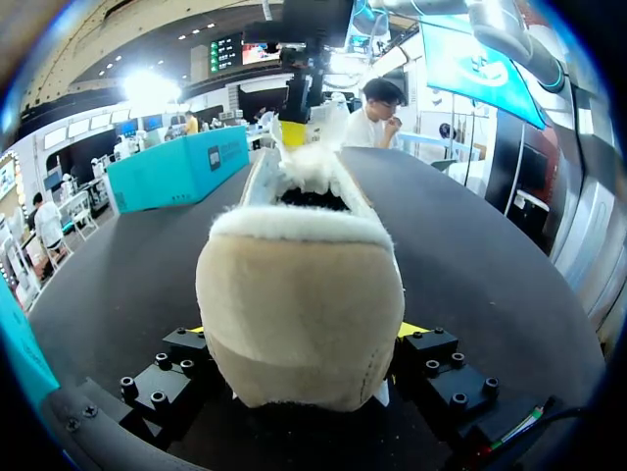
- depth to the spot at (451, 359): 5.4 cm
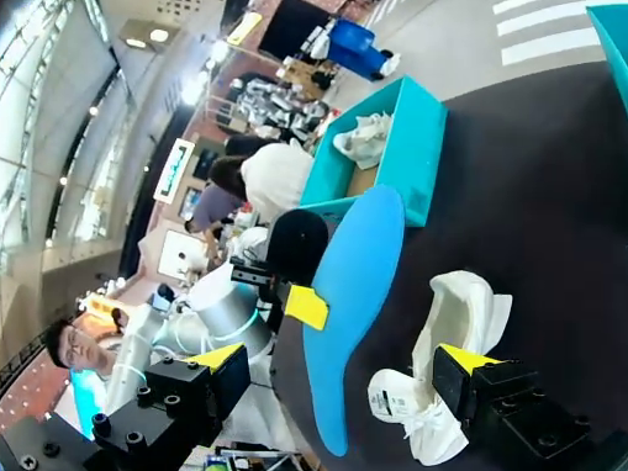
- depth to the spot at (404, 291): 47.3 cm
